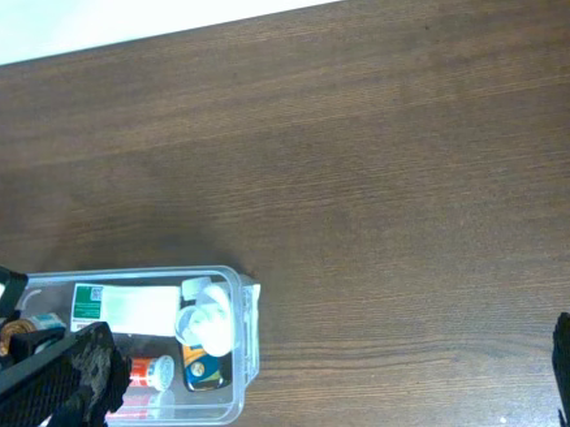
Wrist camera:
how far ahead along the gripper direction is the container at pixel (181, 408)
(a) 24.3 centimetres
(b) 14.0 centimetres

a

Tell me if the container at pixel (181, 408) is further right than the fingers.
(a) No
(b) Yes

a

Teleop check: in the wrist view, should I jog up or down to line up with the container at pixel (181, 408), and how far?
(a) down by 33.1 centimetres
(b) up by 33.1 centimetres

a

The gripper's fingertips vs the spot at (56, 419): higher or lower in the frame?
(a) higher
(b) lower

a

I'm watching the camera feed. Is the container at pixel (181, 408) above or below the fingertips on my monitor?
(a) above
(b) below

b

